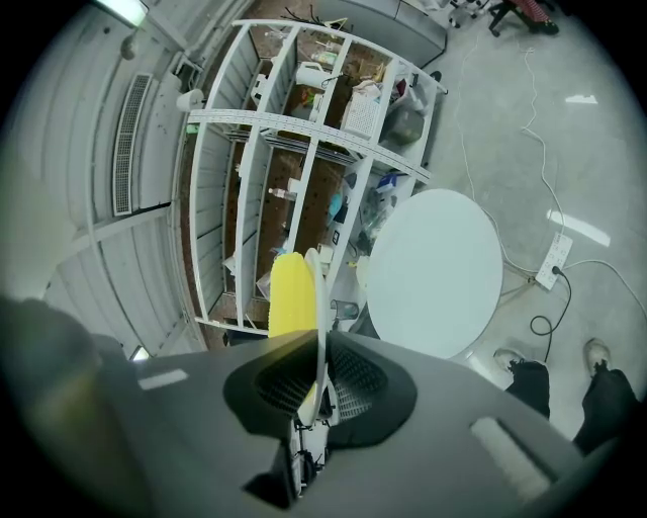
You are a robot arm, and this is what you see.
camera-to-point at (235, 181) distance = 1.38 m
estimated depth of the point at (458, 319) = 0.24 m
the point at (216, 330) depth value = 2.29 m
